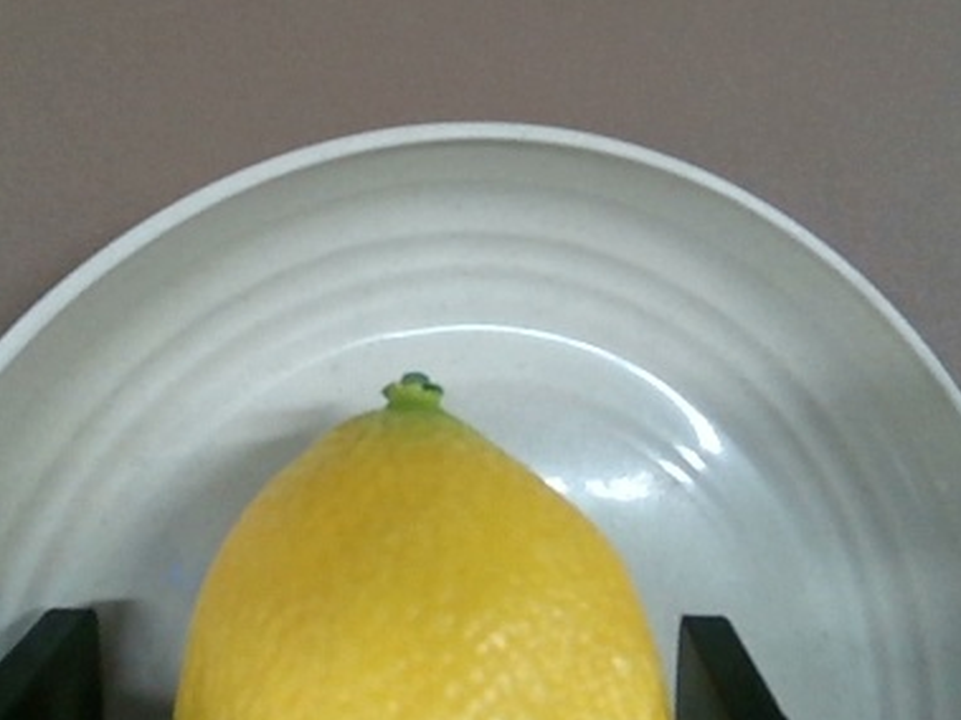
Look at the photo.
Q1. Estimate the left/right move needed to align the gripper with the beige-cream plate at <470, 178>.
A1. My estimate is 1.3 cm to the right.

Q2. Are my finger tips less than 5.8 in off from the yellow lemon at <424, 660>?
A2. Yes

